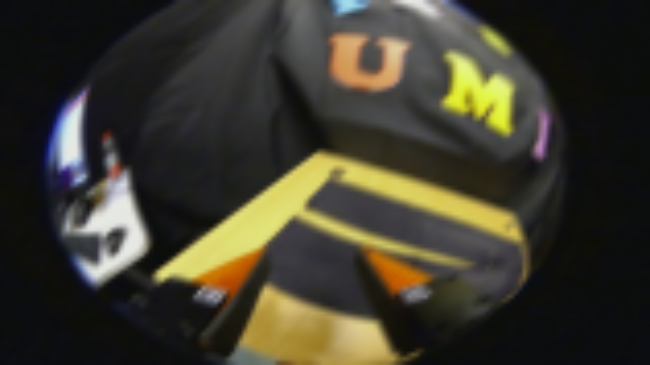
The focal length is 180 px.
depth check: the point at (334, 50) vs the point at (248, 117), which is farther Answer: It would be the point at (248, 117).
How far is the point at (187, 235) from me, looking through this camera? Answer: About 65.9 cm.
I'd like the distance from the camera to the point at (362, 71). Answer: I'd say 50.3 cm.
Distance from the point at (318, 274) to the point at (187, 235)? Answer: It's about 82.7 cm.
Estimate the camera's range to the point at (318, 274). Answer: Estimated at 25.0 cm.
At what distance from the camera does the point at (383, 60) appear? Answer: Its depth is about 45.5 cm.
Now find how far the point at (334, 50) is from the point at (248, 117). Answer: 47.6 cm or so.
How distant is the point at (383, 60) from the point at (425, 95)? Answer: About 20.9 cm apart.
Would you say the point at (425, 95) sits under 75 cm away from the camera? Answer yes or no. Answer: Yes
